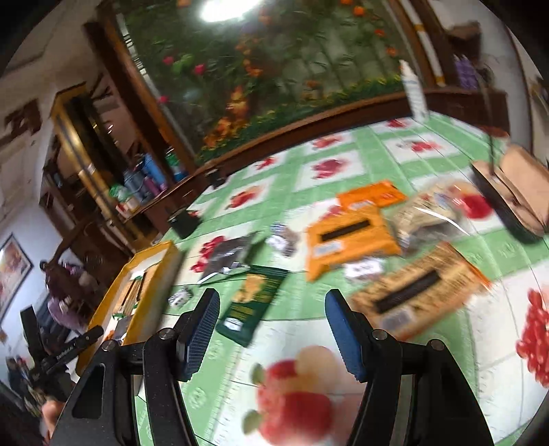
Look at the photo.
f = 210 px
Distance of the spot at column 262, row 314 from the lens?
A. 8.0 inches
B. 4.1 inches
Answer: A
Tell me how much more distant the spot at column 310, row 132 is than the spot at column 297, row 408.
A. 40.9 inches
B. 85.9 inches
C. 379.7 inches
D. 180.6 inches
Answer: A
The spot at column 300, row 141 and the spot at column 113, row 204: which is further from the camera?
A. the spot at column 113, row 204
B. the spot at column 300, row 141
Answer: A
Do you think the spot at column 177, row 88 or the spot at column 246, row 57 is closer to the camera?
A. the spot at column 177, row 88
B. the spot at column 246, row 57
Answer: B
What is the distance between the spot at column 262, row 314 and the spot at column 310, row 132, measured point to point?
A. 99.1 inches
B. 424.4 inches
C. 47.9 inches
D. 205.1 inches
Answer: C
